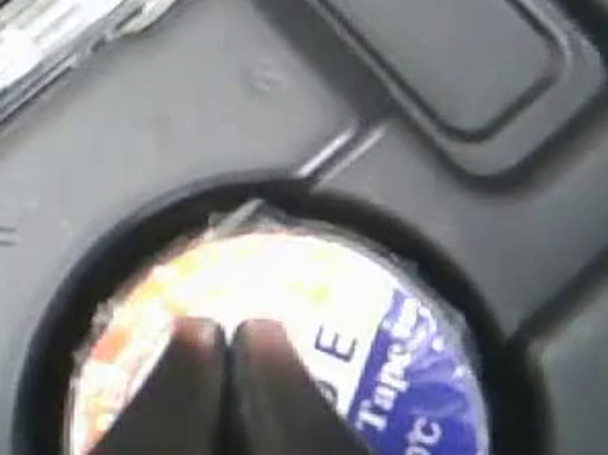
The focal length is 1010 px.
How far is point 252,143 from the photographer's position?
12.3cm

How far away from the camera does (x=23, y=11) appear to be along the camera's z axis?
12.1 centimetres

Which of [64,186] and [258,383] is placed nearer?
[258,383]

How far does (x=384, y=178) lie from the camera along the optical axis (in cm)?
12.6

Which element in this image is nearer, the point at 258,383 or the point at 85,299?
the point at 258,383

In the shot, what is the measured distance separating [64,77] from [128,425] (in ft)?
0.165

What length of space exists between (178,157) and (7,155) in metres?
0.021

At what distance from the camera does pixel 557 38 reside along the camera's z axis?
135 millimetres

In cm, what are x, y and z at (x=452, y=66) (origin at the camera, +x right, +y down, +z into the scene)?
(1.9, -2.1, 13.2)

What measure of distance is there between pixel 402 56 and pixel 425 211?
0.021 metres

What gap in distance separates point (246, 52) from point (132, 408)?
5.0cm

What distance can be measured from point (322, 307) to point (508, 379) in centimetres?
2.5

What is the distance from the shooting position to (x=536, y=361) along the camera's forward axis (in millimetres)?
124

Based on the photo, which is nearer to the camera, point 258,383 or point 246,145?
point 258,383

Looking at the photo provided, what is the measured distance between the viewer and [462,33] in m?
0.133

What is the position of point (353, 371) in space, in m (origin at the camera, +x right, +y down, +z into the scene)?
(0.005, 0.016, 0.117)

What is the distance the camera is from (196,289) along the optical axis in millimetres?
116

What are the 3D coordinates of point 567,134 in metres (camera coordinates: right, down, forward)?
(0.033, -0.012, 0.132)

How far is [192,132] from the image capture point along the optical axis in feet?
0.402

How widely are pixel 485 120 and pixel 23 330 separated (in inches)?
2.47

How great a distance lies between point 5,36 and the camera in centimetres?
12.1
